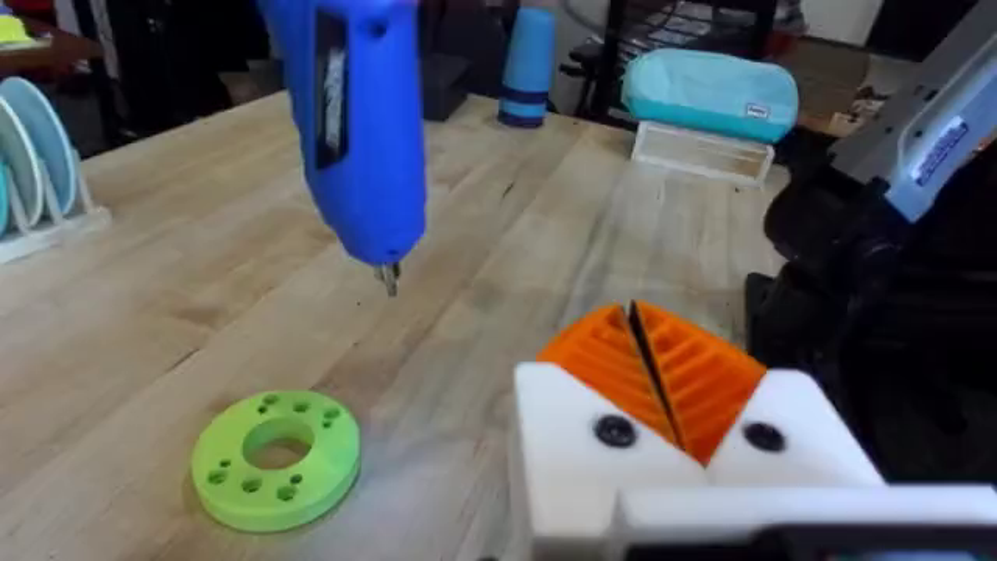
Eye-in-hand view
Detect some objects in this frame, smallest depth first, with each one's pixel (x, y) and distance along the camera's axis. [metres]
blue electric screwdriver: [352, 66], 0.177 m
green plastic disc: [239, 494], 0.293 m
light blue plate: [49, 136], 0.456 m
clear plastic stand: [55, 226], 0.480 m
teal pencil case: [712, 92], 0.771 m
clear plastic stand: [742, 162], 0.791 m
blue bottle: [527, 74], 0.851 m

